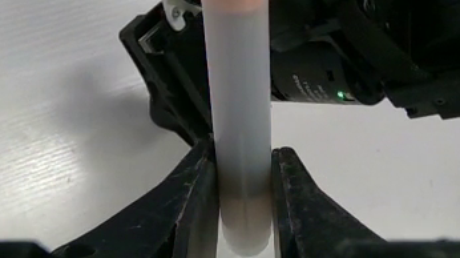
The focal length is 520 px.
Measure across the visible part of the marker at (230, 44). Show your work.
Actual size ≈ 1.4 cm
Endpoints: (206, 45), (268, 44)
Size in the image = √((268 - 206)² + (45 - 44)²) = 62 px
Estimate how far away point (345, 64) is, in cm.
24.4
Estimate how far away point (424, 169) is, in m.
0.51
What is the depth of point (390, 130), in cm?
51.2
